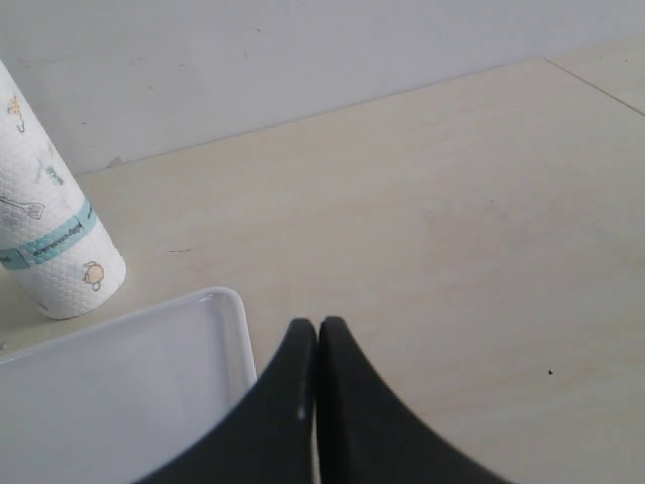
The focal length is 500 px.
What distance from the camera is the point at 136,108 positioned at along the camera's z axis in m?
0.63

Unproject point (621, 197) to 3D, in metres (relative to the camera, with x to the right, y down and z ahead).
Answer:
(0.241, -0.019, 0.403)

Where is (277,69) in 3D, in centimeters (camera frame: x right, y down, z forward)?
(-5.4, -19.0, 62.6)

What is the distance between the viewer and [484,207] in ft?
1.41

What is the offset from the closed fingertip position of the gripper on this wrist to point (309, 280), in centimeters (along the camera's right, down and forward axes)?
(-0.8, 1.7, 27.9)

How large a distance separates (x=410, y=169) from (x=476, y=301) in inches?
7.62

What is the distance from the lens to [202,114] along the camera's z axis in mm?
646

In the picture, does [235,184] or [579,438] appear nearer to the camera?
[579,438]

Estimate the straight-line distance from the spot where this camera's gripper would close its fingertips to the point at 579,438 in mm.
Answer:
208

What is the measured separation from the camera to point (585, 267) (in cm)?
35.1

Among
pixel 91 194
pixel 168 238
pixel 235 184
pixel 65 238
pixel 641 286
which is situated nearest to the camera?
pixel 641 286

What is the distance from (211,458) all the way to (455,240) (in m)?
0.36

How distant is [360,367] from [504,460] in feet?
0.69

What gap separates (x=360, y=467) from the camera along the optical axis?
6.2 centimetres

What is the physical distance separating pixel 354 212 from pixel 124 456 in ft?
0.88

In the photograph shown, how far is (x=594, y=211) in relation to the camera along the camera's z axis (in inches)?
15.62

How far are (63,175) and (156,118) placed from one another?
26.0 cm

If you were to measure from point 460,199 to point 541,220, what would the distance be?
72 millimetres

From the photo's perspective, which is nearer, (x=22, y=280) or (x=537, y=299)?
(x=537, y=299)

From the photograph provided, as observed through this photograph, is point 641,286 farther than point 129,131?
No

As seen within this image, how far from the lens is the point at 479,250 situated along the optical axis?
388mm

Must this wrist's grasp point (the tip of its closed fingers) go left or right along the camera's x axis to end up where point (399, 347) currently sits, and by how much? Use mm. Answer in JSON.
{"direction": "right", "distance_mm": 52}

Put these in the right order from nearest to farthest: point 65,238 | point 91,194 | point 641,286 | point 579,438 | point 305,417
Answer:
1. point 305,417
2. point 579,438
3. point 641,286
4. point 65,238
5. point 91,194

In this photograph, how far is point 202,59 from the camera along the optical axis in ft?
1.99

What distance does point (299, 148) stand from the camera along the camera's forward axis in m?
0.60

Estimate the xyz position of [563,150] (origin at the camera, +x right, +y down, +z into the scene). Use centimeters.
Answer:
(23.1, -6.6, 47.6)

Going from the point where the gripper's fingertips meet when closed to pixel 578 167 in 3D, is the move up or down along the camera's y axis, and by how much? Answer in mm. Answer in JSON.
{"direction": "up", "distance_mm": 79}
